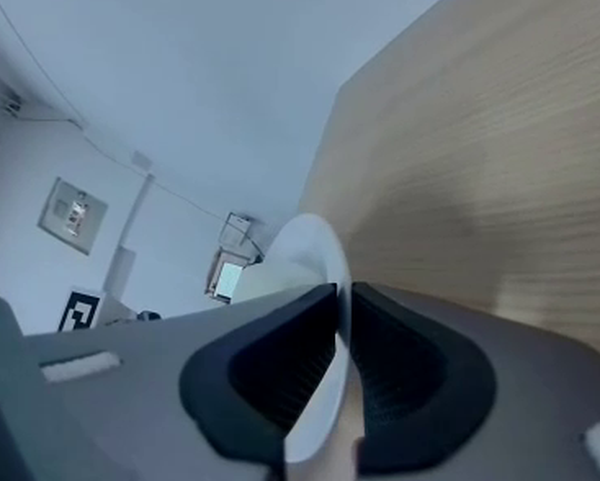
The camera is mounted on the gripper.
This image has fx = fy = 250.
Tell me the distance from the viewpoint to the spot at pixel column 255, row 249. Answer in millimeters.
The depth is 2316 millimeters.
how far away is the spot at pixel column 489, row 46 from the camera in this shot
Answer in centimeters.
Around 10.7 centimeters.
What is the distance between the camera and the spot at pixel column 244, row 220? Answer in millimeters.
Approximately 2259 millimeters.
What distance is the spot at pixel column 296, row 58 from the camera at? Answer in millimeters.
356 millimeters or so.
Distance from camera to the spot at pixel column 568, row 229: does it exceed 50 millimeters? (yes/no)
Yes
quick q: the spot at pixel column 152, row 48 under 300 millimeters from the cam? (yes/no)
No
